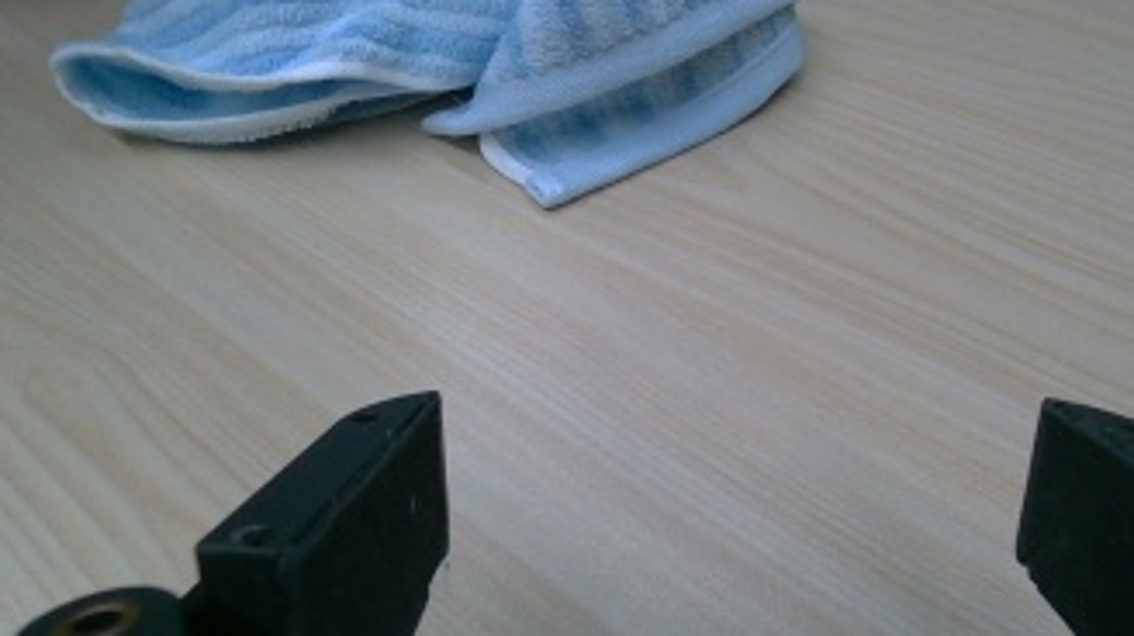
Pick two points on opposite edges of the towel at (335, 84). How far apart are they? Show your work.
Actual span ≈ 21.9 cm
Endpoints: (60, 84), (783, 84)
Apparent span = 783 - 60 = 723 px
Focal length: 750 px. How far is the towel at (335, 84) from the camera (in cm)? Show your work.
Depth = focal length * actual span / apparent span = 750 * 21.9 / 723 = 22.7 cm
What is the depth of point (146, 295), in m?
0.191
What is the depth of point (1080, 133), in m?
0.257
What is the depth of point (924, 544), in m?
0.156
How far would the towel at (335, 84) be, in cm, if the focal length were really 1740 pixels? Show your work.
Depth = focal length * actual span / apparent span = 1740 * 21.9 / 723 = 52.7 cm
